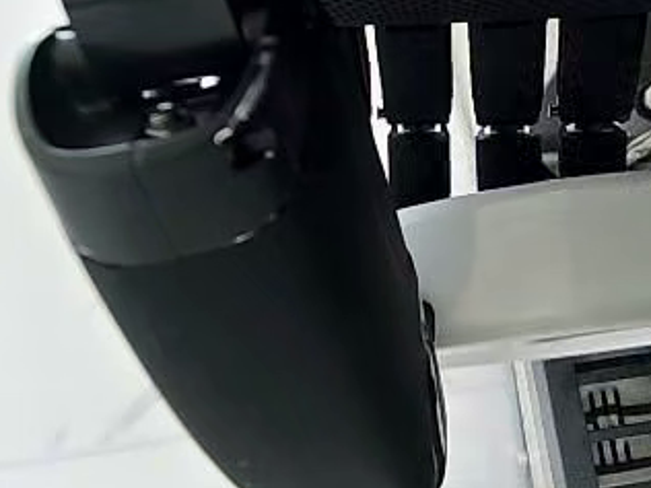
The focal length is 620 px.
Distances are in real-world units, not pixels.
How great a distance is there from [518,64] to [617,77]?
0.076 feet

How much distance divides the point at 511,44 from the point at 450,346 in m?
0.067

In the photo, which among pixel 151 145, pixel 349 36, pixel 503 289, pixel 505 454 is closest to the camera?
pixel 151 145

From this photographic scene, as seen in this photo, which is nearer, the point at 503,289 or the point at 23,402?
the point at 503,289

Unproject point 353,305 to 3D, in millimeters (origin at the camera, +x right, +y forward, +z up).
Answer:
(3, 70, -7)

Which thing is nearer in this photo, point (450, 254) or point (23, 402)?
point (450, 254)

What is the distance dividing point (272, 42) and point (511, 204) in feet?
0.243

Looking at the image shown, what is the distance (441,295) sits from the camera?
12.5 centimetres

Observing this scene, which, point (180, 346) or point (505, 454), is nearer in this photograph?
point (180, 346)

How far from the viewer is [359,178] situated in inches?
2.69

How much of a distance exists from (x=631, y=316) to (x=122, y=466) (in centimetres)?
46.7

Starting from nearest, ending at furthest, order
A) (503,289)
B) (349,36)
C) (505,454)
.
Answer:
(349,36), (503,289), (505,454)

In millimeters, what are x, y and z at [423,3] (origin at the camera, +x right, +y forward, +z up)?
(14, 87, 35)

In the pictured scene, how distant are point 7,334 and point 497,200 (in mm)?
495

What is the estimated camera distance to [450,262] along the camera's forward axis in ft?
0.409

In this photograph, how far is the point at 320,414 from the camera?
0.076m

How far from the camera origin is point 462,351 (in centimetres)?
13.4

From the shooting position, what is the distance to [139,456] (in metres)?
0.508

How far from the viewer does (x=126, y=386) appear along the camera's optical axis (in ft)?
1.675

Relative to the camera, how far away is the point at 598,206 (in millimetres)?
116

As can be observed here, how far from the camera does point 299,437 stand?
0.078 meters

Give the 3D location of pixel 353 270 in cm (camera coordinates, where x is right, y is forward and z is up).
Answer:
(0.3, 6.9, -0.3)
